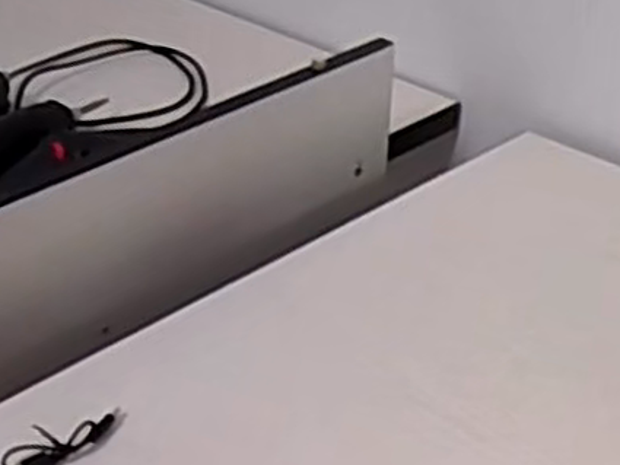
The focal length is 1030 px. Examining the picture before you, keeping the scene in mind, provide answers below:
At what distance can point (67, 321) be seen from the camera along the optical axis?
640 mm

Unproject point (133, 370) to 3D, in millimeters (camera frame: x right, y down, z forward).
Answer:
(-102, 80, 583)

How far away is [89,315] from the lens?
65.2 cm

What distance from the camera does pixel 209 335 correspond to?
609 mm

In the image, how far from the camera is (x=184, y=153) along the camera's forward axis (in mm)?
650

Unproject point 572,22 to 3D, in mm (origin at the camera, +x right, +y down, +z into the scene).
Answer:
(213, -171, 867)

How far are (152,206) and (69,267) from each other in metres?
0.067

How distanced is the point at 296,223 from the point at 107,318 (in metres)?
0.176

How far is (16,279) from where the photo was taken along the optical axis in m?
0.591

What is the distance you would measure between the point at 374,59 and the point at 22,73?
325 millimetres

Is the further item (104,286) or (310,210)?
(310,210)

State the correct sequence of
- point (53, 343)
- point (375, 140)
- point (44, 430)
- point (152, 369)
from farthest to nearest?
point (375, 140)
point (53, 343)
point (152, 369)
point (44, 430)

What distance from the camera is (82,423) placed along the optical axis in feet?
1.727

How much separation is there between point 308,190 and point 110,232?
0.619 ft

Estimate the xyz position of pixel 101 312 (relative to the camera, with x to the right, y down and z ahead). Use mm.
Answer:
(-136, 52, 659)

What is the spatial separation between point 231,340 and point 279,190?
16.3 centimetres

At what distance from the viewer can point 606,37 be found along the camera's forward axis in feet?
2.765

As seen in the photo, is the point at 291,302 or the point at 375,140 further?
the point at 375,140

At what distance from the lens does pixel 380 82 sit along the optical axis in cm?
76.9

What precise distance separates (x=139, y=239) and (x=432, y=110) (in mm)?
313

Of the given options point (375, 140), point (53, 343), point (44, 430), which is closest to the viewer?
point (44, 430)

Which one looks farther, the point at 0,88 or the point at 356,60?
the point at 0,88

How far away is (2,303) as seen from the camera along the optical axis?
0.594 metres
